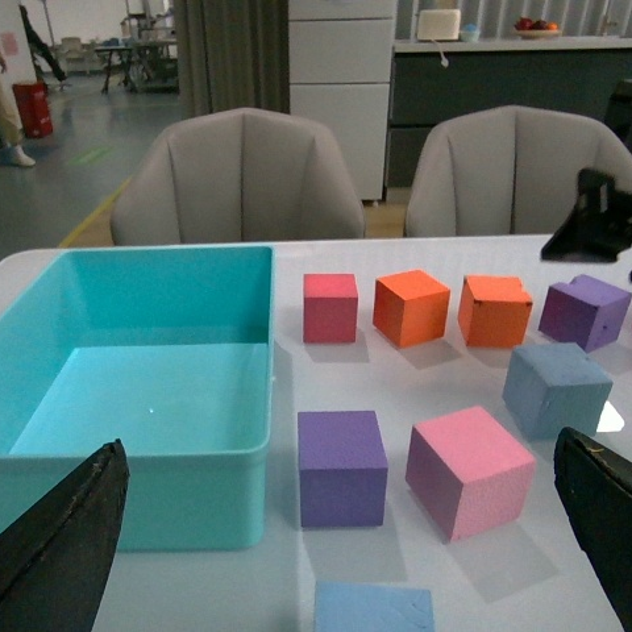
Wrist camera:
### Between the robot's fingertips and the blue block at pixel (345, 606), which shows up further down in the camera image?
the blue block at pixel (345, 606)

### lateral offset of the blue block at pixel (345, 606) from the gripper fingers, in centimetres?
2.6 centimetres to the right

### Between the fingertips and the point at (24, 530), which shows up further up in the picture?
the fingertips

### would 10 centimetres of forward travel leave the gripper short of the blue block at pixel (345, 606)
no

